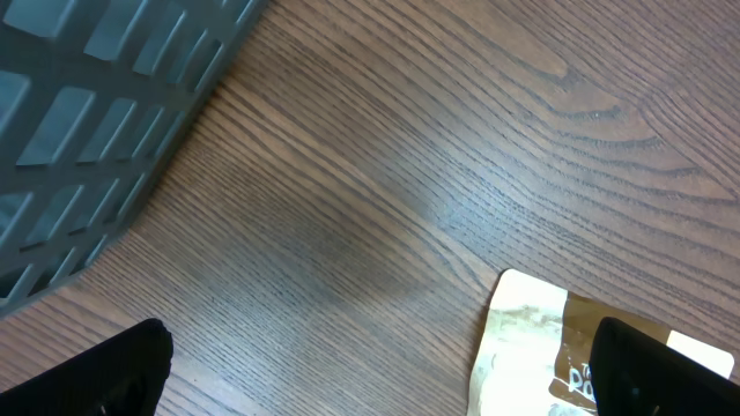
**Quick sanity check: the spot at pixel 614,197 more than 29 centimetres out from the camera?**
no

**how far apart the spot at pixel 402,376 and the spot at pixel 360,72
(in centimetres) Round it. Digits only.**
19

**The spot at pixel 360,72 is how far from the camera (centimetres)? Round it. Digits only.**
22

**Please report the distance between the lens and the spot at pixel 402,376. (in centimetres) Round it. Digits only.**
24

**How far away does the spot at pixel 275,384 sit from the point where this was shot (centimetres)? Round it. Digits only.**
24

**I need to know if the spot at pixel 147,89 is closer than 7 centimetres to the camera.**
no

